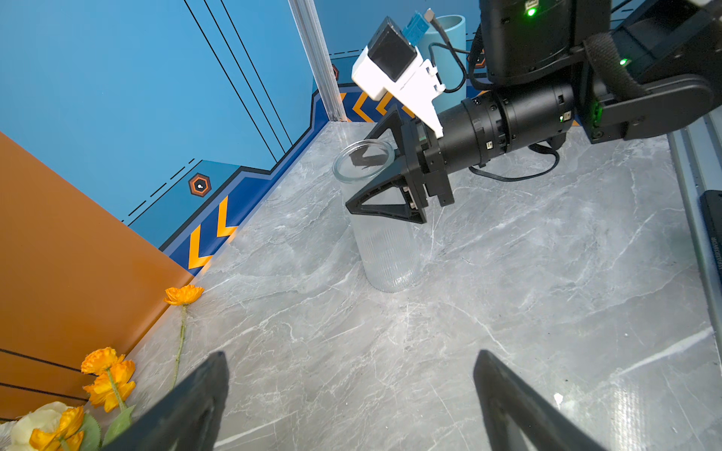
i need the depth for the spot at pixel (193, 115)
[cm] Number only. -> 49.3
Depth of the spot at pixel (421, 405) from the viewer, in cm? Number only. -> 28.7
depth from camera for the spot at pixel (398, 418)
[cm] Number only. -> 28.6
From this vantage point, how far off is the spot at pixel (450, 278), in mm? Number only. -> 369
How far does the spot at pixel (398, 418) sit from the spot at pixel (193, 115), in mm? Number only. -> 578
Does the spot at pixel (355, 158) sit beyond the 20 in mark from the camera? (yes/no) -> No
